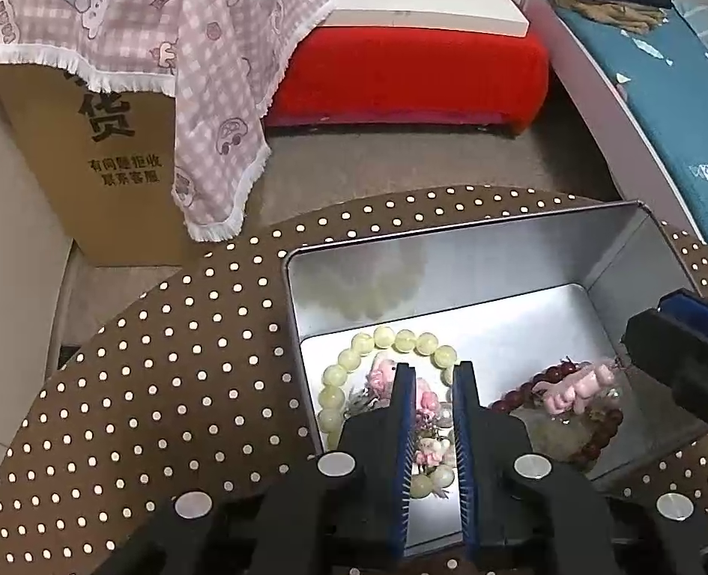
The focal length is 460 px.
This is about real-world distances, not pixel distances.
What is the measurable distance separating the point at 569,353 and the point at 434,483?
0.089 m

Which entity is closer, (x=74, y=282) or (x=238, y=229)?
(x=238, y=229)

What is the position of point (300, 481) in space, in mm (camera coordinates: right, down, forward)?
(-10, 34, 78)

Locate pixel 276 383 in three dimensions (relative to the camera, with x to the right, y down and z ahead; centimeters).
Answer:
(-3.3, 4.0, 18.8)

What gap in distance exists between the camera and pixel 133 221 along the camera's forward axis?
0.894 m

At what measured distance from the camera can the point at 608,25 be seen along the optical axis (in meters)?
0.964

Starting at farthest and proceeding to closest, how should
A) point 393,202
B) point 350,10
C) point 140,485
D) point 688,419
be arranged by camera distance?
point 350,10, point 393,202, point 140,485, point 688,419

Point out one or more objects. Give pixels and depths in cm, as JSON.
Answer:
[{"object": "tin", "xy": [473, 276], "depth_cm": 18.0}]

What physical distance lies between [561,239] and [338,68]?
1014 mm

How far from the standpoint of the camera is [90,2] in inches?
17.70

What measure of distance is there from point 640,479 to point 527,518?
0.144 m

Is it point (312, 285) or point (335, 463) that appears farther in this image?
point (312, 285)

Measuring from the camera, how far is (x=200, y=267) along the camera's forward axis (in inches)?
8.45

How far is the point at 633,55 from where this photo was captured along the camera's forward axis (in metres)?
0.892

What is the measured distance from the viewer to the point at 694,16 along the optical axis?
3.446ft

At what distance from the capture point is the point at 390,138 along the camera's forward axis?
126.6 centimetres

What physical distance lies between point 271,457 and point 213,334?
0.060 m

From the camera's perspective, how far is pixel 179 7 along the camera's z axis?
1.566 ft
